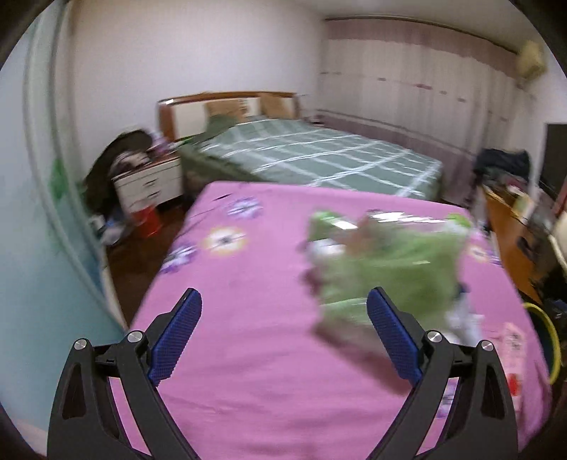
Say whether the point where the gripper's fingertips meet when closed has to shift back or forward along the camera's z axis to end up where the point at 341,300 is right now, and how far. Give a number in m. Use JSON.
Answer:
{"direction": "forward", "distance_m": 0.070}

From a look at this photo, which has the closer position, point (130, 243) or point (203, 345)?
point (203, 345)

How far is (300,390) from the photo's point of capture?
156 mm

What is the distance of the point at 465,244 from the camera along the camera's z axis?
0.21 meters

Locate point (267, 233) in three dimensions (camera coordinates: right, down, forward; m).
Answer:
(-0.022, 0.001, 0.343)

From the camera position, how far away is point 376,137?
269.3cm

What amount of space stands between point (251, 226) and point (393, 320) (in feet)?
0.97

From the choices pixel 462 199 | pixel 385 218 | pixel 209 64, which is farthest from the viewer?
pixel 462 199

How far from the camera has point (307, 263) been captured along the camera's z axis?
29.3 centimetres

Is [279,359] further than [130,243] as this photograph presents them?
No

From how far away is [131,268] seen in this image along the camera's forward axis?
4.047ft

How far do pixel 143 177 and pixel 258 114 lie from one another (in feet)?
5.11

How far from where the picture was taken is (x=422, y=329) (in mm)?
69

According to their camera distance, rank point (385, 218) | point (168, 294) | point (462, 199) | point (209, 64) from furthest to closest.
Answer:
point (462, 199) → point (209, 64) → point (168, 294) → point (385, 218)

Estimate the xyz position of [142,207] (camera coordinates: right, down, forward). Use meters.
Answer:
(-1.069, -0.199, 1.432)

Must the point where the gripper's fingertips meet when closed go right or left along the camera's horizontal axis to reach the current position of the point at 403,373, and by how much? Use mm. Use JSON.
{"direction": "right", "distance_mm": 47}

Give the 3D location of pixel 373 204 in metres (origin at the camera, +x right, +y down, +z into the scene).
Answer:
(0.186, -0.057, 0.411)

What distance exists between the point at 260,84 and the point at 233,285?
2791 millimetres

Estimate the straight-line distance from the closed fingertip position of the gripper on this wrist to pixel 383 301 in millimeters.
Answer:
62

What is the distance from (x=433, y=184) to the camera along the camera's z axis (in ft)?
3.91

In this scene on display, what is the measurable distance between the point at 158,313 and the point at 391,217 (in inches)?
11.05

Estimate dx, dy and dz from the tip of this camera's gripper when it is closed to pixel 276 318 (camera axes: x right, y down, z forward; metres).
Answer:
(-0.005, 0.057, 0.091)

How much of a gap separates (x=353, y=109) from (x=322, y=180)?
8.371 feet

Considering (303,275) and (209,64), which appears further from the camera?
(209,64)

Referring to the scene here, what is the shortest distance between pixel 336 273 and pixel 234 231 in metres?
0.19

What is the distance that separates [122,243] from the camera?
4.693ft

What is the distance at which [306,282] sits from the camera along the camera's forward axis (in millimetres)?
265
